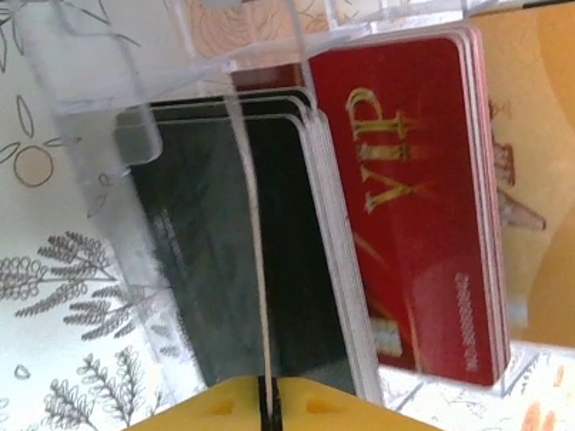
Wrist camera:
distance from camera to point 133,150: 14 cm
lens-to-point 507,24 distance: 12 cm
estimated depth of point 572,140: 12 cm
